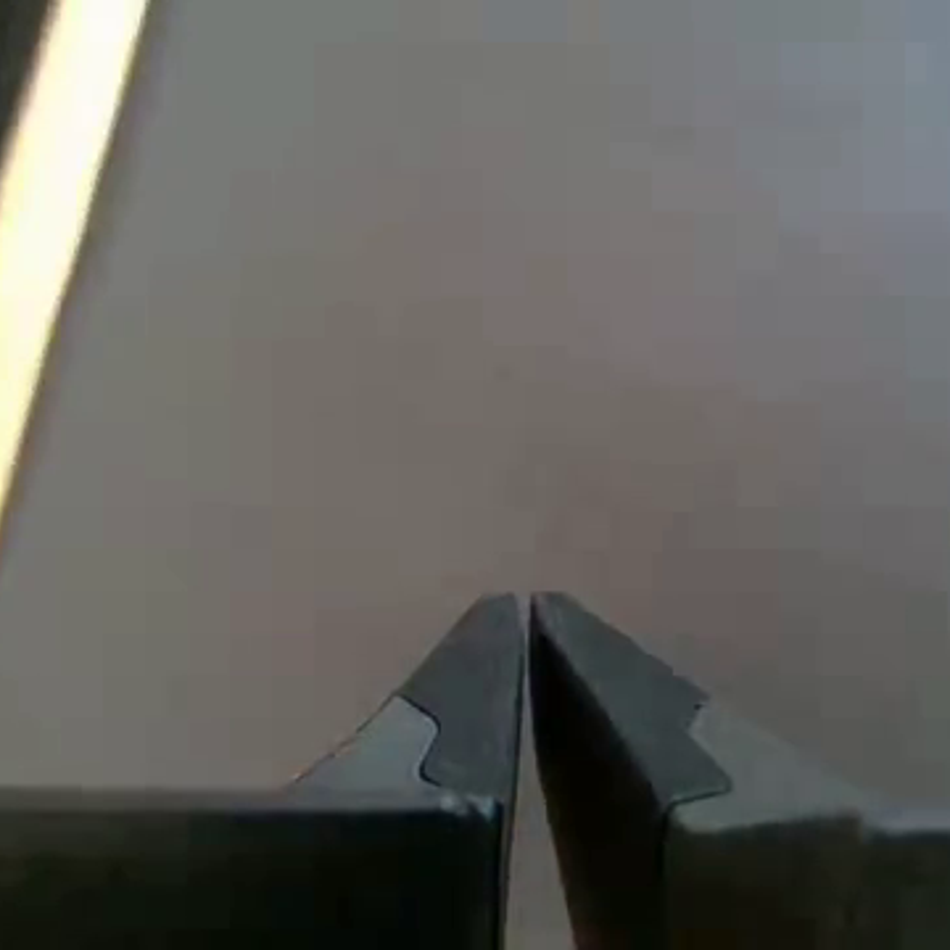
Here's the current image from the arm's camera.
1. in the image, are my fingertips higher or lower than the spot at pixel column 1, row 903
Higher.
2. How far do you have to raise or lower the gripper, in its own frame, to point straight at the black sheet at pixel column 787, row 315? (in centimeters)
3.8 cm up.
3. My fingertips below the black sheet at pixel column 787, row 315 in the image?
Yep.
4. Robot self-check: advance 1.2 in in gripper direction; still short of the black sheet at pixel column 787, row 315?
Nope.
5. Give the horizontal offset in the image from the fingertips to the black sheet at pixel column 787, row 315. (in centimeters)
3.5 cm to the right.
